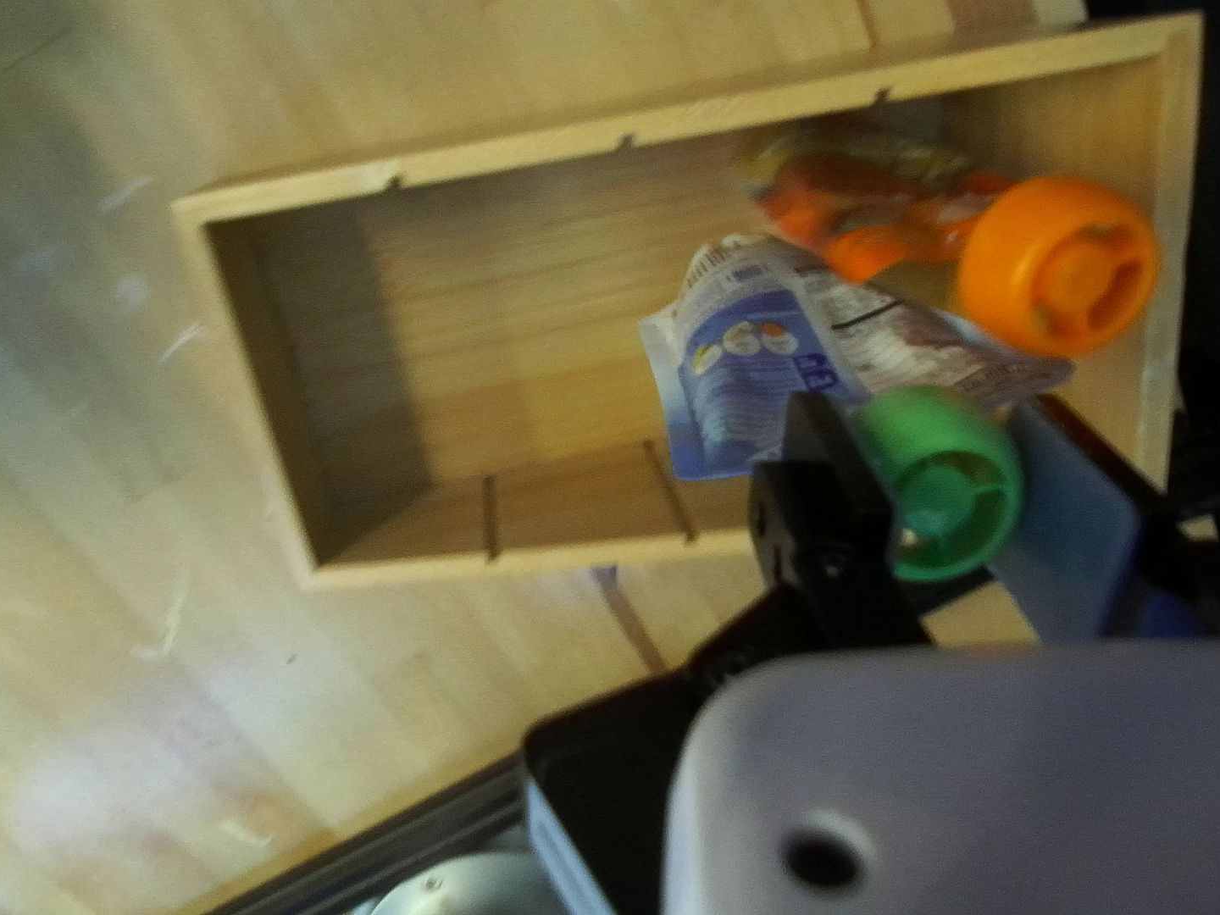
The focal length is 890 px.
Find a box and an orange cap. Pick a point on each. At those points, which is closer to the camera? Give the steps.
Box: pixel (430, 278), depth ~ 30.5 cm
Orange cap: pixel (1057, 265), depth ~ 15.9 cm
Comparison: 15.9 < 30.5
Closer to the camera: orange cap
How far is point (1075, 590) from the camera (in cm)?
13.4
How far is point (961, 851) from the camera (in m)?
0.070
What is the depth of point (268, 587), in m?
0.353
